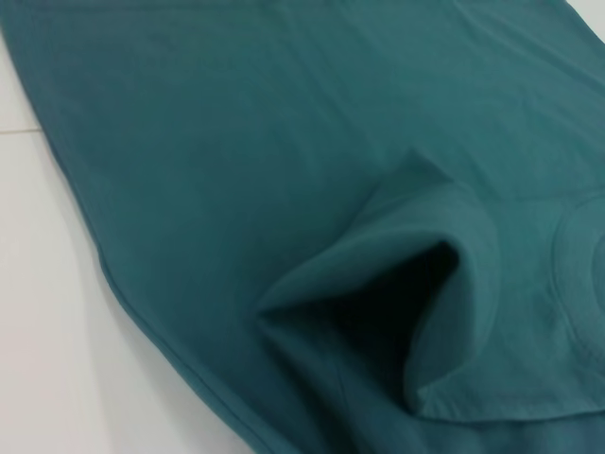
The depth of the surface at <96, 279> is 9.8 in.
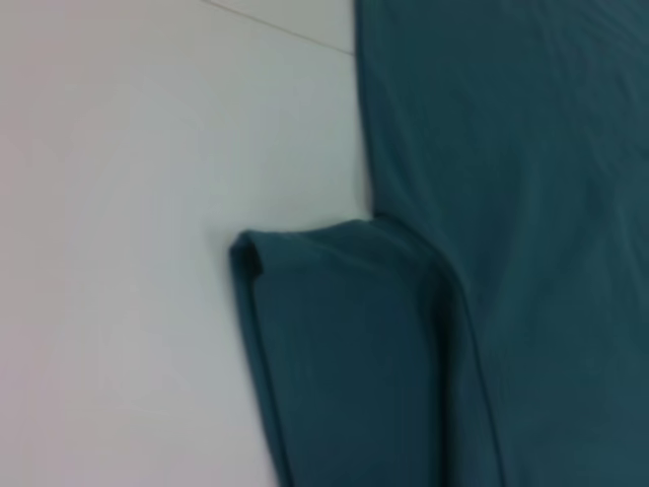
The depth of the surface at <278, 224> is 9.9 in.
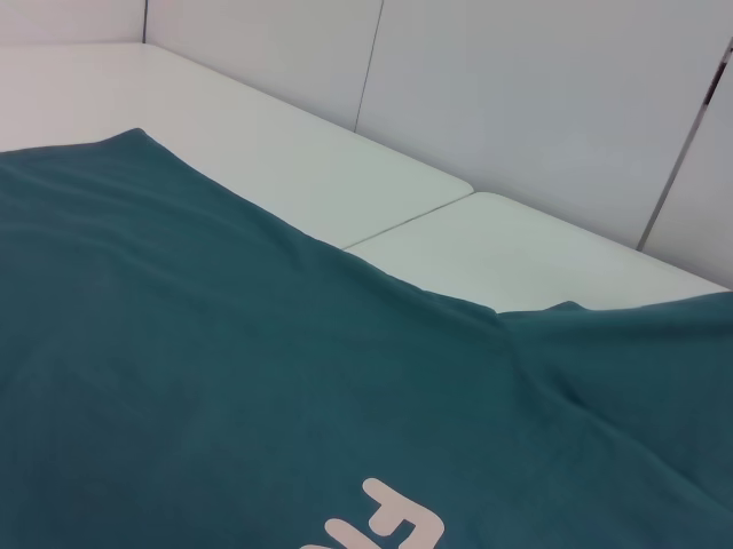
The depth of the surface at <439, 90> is 31.6 in.
